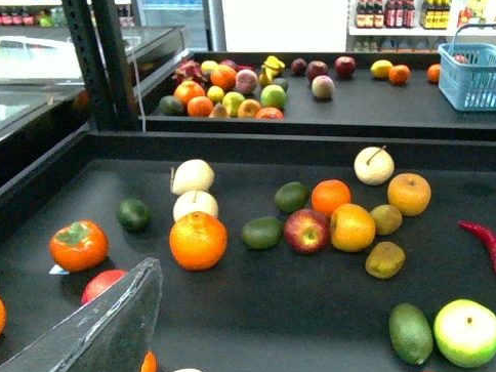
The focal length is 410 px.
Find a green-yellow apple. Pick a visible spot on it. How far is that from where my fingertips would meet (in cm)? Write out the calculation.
Where the fingertips would meet: pixel (332, 274), depth ≈ 10.0 cm
Green-yellow apple: pixel (467, 327), depth ≈ 52.2 cm
Forward = object depth − fingertip depth = 52.2 − 10.0 = 42.2 cm
Right of the fingertips ≈ 20.7 cm
Down from the fingertips ≈ 16.3 cm
Total distance = √(forward² + right² + down²) = √(42.2² + 20.7² + 16.3²) = 49.7 cm
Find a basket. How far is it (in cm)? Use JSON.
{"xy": [477, 85], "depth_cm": 124.5}
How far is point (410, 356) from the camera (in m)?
0.531
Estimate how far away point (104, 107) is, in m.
1.050
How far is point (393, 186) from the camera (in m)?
0.826
